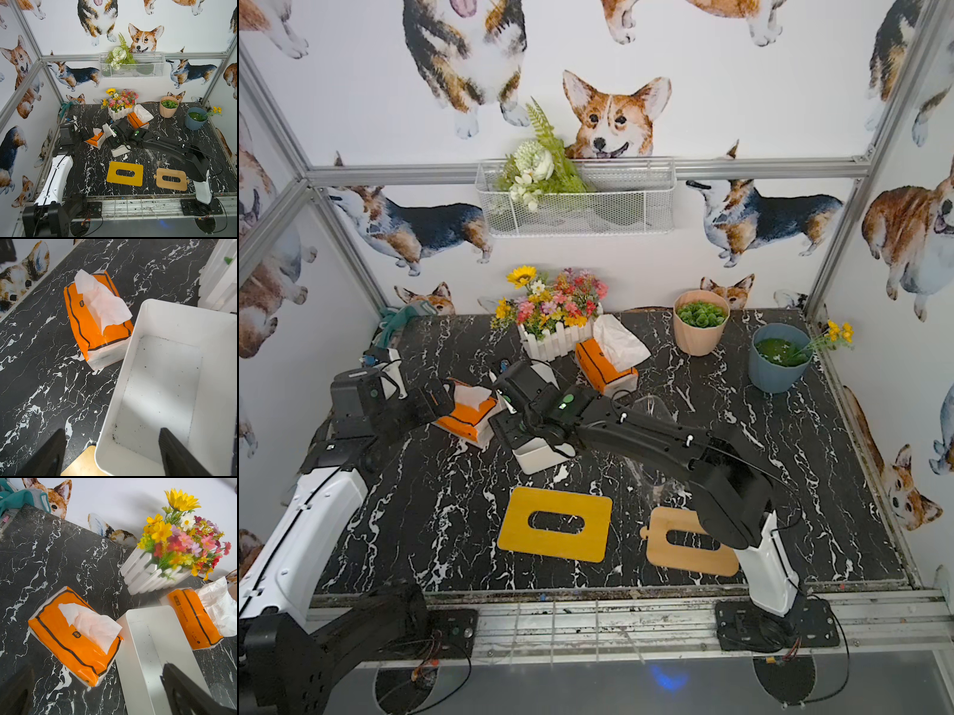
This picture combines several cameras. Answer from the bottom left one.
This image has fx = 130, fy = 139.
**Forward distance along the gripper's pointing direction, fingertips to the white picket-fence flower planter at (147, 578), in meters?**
Approx. 0.251 m.

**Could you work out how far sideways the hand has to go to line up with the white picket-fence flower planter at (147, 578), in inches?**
I'd say 4.6 in right.

